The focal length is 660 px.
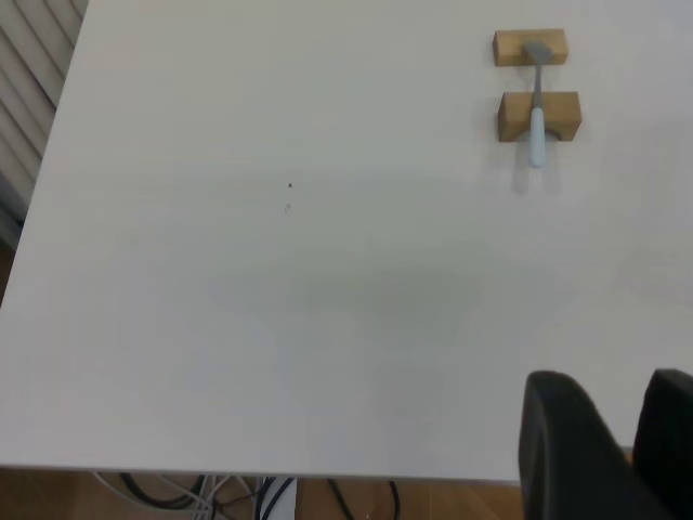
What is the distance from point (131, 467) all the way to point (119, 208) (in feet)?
0.686

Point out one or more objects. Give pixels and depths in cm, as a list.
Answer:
- blue spoon [536,125]: 52.2 cm

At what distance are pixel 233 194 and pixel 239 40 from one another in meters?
0.167

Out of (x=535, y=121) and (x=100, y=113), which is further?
(x=100, y=113)

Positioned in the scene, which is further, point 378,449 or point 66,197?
point 66,197

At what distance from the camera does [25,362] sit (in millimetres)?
490

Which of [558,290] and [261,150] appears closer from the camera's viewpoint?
[558,290]

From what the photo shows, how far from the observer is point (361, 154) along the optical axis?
1.842 feet

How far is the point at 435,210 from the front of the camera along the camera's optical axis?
21.06 inches

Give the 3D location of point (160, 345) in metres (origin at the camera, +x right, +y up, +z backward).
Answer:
(-0.143, -0.057, -0.492)

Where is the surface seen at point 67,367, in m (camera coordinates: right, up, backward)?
(-0.208, -0.073, -0.487)

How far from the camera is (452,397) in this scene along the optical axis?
1.533 feet

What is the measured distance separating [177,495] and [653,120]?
3.047 ft

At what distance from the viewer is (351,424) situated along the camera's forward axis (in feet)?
1.514

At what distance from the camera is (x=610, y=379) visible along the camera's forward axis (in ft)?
1.538

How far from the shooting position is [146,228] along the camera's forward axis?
536mm

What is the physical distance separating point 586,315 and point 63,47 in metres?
0.639

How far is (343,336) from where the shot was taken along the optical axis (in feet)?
1.608
